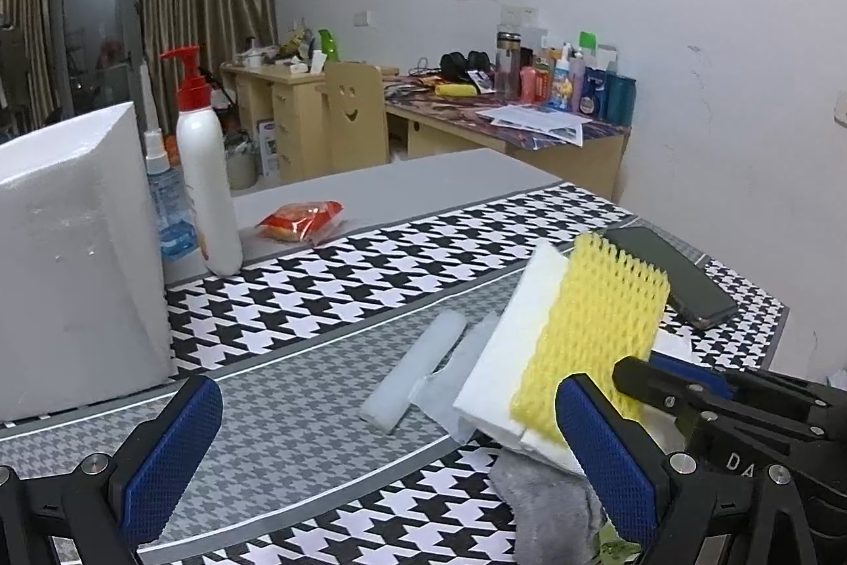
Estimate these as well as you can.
Query: Making a two-panel strip of the white foam roll and the small spray bottle @ (165,203) arranged as they are in the photo, which panel goes on the left, the small spray bottle @ (165,203) or the white foam roll?
Result: the small spray bottle
Query: If I poke the small spray bottle @ (165,203) on its left side, will it slide toward the centre of the photo?
Result: yes
Query: Reading the picture upward from its lower edge, which comes last, the white foam roll or the small spray bottle @ (165,203)?
Result: the small spray bottle
Query: If the pump bottle @ (205,190) and the white foam roll swapped places, on which side of the white foam roll would the pump bottle @ (205,190) then be in the image, right or left?
Result: right
Query: A horizontal line sweeps up the photo from the bottom edge. Which of the small spray bottle @ (165,203) or the white foam roll does it touch first?
Result: the white foam roll
Query: Of the two sideways gaps around the pump bottle @ (205,190), is the gap to the left border the smaller one?
Result: yes
